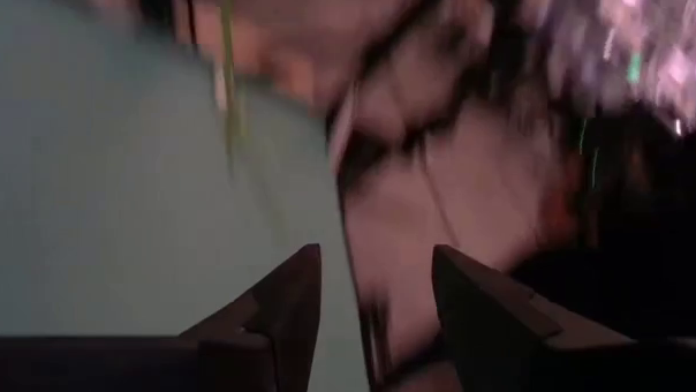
In the real scene, point [69, 55] and point [70, 20] are separated by seven centimetres, point to point.
In the real scene, point [225, 112] and point [205, 60] are separated by eleven centimetres, point to point.
In the real scene, point [237, 130] and point [158, 196] are separated by nineteen centimetres, point to point.
